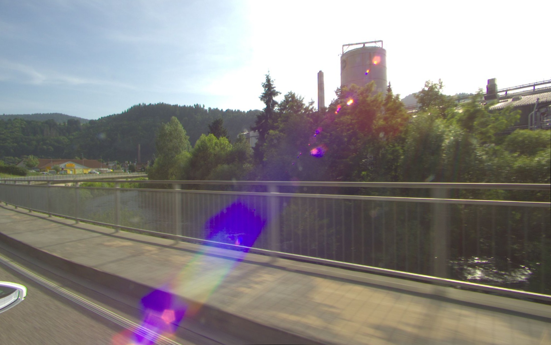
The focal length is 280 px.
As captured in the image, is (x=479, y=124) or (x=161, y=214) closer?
(x=161, y=214)

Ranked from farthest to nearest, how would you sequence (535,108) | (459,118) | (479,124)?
(535,108), (459,118), (479,124)

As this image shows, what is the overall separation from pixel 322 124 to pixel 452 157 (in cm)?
1313

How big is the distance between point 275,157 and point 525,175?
59.1 ft

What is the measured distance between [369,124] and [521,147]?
968cm

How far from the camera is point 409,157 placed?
68.3 ft

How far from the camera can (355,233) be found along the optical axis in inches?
983

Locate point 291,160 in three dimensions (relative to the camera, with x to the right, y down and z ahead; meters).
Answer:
(1.40, -1.49, 25.46)

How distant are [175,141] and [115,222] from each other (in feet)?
157

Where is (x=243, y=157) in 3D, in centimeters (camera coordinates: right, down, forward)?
(-459, -284, 4024)

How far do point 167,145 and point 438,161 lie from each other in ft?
153

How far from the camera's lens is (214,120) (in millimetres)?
64738

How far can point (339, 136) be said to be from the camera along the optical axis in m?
25.8

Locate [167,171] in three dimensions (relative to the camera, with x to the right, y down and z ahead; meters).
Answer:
(-20.82, -1.09, 54.07)

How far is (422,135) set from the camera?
66.7 ft

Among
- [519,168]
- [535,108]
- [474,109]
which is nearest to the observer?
[519,168]

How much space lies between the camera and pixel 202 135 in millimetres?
45941

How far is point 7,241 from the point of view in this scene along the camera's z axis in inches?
264

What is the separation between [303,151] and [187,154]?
29526 mm

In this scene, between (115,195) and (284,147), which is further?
(284,147)

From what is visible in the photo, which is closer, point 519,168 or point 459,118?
point 519,168

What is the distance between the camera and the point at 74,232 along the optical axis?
6.81 m

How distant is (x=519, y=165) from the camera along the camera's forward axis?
15693 millimetres
